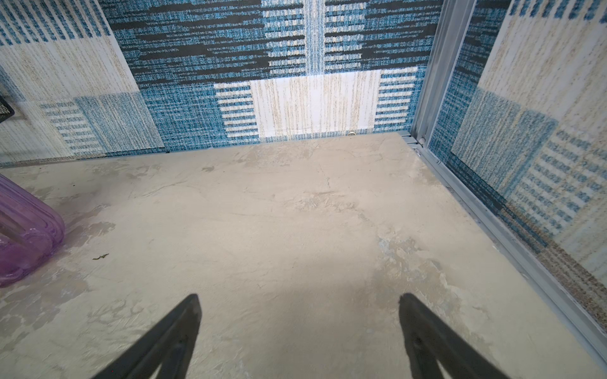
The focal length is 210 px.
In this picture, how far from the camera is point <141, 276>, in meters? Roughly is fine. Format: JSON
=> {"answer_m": 0.24}
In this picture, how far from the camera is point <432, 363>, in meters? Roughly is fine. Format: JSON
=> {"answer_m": 0.08}
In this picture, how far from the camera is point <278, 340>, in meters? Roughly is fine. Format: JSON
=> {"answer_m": 0.19}
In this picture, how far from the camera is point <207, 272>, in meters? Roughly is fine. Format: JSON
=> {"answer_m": 0.24}
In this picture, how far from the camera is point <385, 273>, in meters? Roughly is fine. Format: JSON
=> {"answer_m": 0.23}
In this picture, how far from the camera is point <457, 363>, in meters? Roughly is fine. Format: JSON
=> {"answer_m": 0.06}
